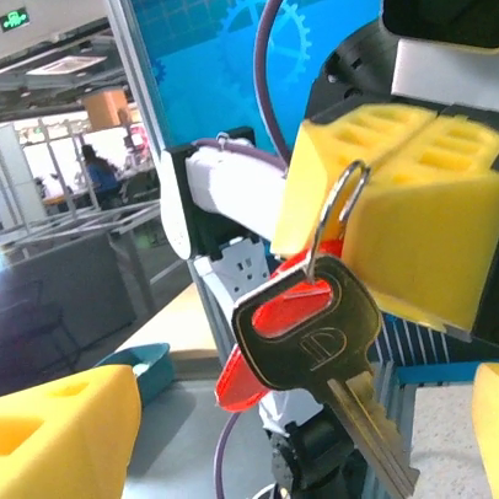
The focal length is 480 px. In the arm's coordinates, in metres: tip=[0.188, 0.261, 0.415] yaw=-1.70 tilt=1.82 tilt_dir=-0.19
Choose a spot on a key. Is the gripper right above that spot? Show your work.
Key: pixel (307, 333)
Spot straight below the gripper: (303, 387)
Gap right in the picture ~ 0.003 m
Gap up in the picture ~ -0.003 m
Picture right, in the arm's axes = (cos(yaw), sin(yaw)) = (cos(-1.70), sin(-1.70)) = (-0.129, -0.992)
Picture up, in the arm's axes = (-sin(yaw), cos(yaw)) = (0.992, -0.129)
Move = gap right * picture right + gap up * picture up = 0.003 * (-0.129, -0.992) + (-0.003) * (0.992, -0.129) = (-0.003, -0.003) m
Goal = tip + move = (0.188, 0.261) + (-0.003, -0.003) = (0.185, 0.258) m
Distance to move = sqrt((-0.003)**2 + (-0.003)**2) = 0.004 m
Lined up (within 0.02 m)? 0.004 < 0.02, so yes
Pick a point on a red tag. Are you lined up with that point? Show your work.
Red tag: pixel (236, 376)
Spot straight below the gripper: (303, 387)
Gap right in the picture ~ -0.013 m
Gap up in the picture ~ 0.003 m
Picture right, in the arm's axes = (cos(yaw), sin(yaw)) = (cos(-1.70), sin(-1.70)) = (-0.129, -0.992)
Picture up, in the arm's axes = (-sin(yaw), cos(yaw)) = (0.992, -0.129)
Move = gap right * picture right + gap up * picture up = -0.013 * (-0.129, -0.992) + 0.003 * (0.992, -0.129) = (0.005, 0.013) m
Goal = tip + move = (0.188, 0.261) + (0.005, 0.013) = (0.193, 0.274) m
Distance to move = sqrt(0.005**2 + 0.013**2) = 0.014 m
Lined up (within 0.02 m)? 0.014 < 0.02, so yes
